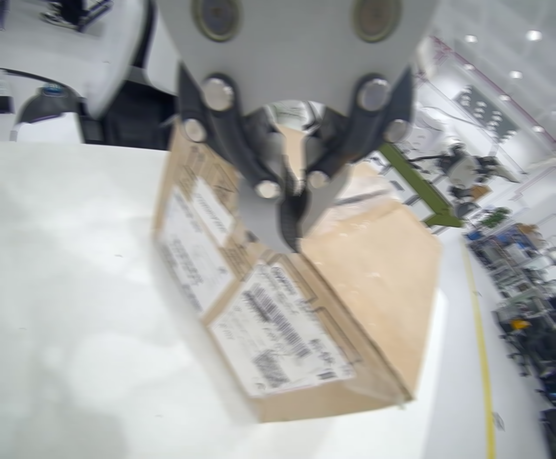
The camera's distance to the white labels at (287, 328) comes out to 14 cm.
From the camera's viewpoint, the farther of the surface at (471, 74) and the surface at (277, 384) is the surface at (471, 74).
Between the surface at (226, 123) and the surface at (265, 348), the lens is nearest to the surface at (226, 123).
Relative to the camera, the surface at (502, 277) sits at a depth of 447 cm.
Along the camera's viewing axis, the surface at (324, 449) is 19 cm out.
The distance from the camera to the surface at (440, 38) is 483 cm.
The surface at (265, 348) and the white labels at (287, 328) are 3 cm apart.
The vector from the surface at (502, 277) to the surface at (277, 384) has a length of 663 cm.
